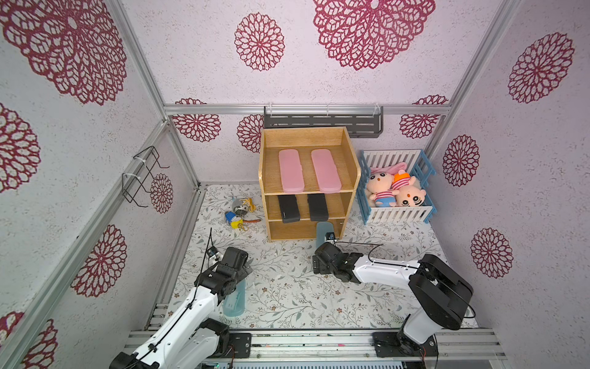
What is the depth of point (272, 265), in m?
0.94
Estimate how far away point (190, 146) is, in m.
1.10
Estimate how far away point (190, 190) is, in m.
1.27
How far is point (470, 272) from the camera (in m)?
0.88
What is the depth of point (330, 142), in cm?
91.7
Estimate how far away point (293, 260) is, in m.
0.96
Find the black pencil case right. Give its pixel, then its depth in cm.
(319, 200), 92.5 cm
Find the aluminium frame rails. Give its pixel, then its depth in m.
(453, 344), 0.771 m
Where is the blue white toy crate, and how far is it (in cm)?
(420, 166), 115.4 cm
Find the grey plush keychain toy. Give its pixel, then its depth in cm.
(240, 209), 105.2 cm
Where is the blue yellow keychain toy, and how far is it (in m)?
(236, 222), 1.034 m
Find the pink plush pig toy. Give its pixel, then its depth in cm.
(379, 181), 103.0 cm
